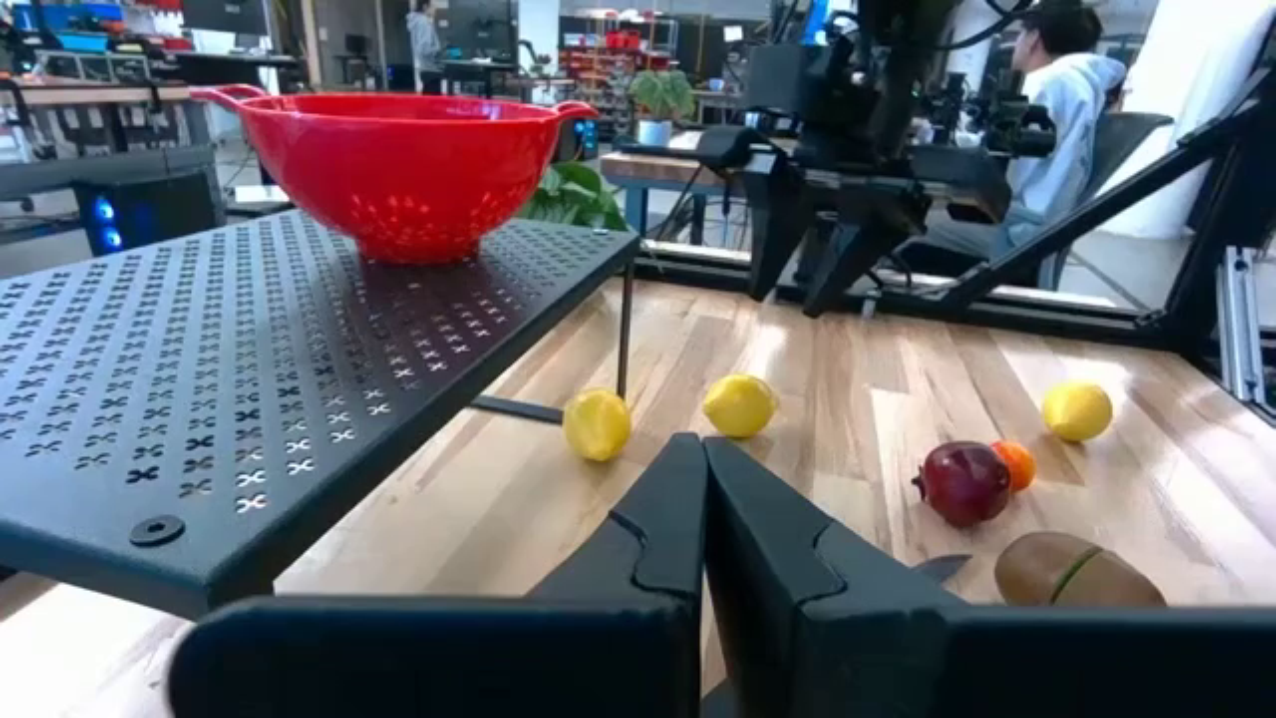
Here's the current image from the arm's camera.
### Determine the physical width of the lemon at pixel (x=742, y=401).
roughly 4.6 centimeters

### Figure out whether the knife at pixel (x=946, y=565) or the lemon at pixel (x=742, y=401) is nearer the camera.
The knife, by the look of it.

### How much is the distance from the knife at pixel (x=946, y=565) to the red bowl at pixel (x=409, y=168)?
~32.9 centimeters

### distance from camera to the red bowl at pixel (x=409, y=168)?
Looks like 27.0 centimeters.

